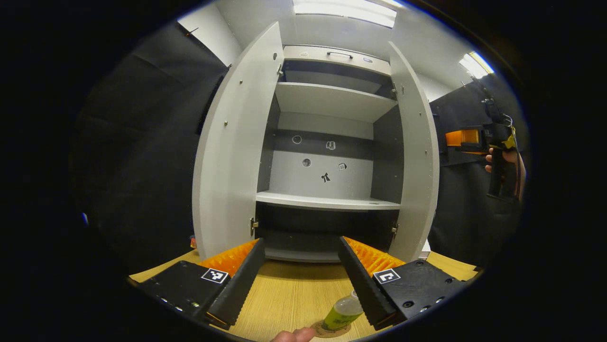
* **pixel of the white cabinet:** (327, 142)
